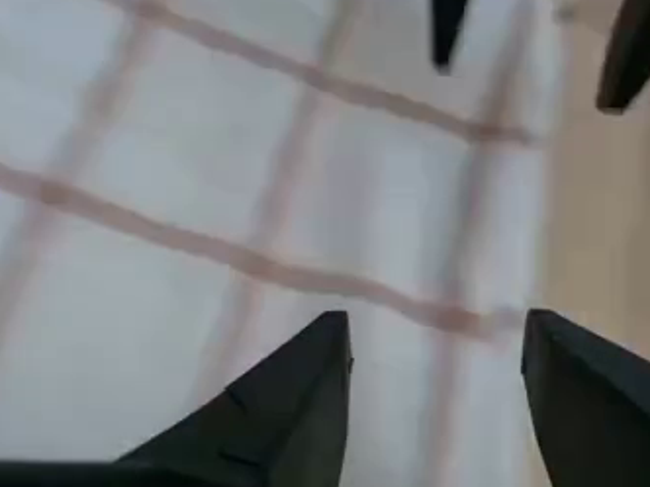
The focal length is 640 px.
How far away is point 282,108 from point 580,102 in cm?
10.9

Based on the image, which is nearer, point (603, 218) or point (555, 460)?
point (555, 460)

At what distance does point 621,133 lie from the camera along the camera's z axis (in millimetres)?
222

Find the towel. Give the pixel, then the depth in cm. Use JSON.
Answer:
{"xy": [181, 167], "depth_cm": 19.4}

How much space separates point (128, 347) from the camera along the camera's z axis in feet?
0.56

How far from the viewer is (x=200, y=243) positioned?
0.608ft

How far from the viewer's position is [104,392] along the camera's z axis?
0.17 m

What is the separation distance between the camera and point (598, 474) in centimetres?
7.4

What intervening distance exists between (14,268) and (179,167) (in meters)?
0.05

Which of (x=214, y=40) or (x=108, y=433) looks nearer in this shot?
(x=108, y=433)

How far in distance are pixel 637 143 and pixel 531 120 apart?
4.1 cm

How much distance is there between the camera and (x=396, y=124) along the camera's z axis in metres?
0.21

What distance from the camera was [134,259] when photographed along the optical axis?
0.593ft

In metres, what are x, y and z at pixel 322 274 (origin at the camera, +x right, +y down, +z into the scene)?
(-0.001, 0.009, 0.187)

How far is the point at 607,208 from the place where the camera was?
20.9cm

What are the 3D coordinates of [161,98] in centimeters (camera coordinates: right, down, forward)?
(-5.1, -4.6, 20.2)

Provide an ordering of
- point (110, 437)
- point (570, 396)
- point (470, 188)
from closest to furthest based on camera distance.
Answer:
point (570, 396) → point (110, 437) → point (470, 188)

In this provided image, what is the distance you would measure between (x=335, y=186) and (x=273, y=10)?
72mm
